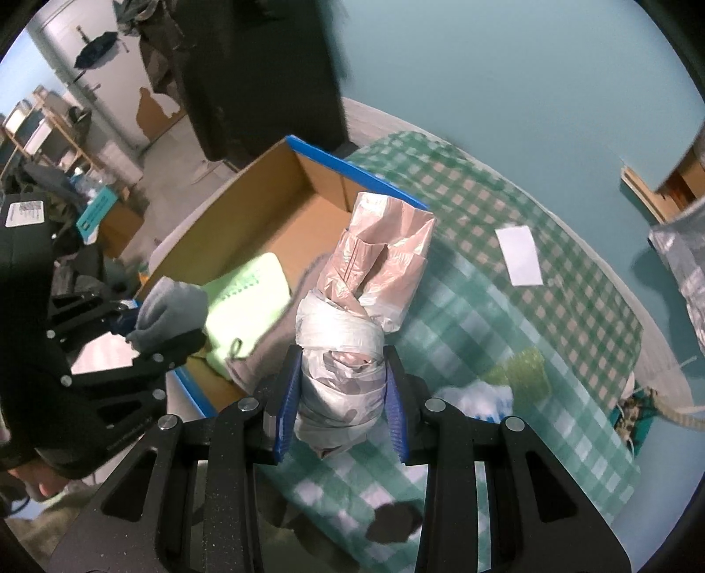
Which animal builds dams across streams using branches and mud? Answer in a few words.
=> The beaver
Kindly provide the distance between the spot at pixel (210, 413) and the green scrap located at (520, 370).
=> 35.2cm
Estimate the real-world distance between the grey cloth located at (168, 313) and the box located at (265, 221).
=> 28.0cm
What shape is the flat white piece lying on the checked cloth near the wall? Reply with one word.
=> Rectangle
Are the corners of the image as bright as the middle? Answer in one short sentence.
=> No, some of the corners are cut off by dark, curved edges.
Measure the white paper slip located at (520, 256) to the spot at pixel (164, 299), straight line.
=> 79.6cm
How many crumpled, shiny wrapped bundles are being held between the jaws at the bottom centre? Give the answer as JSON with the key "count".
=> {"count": 1}
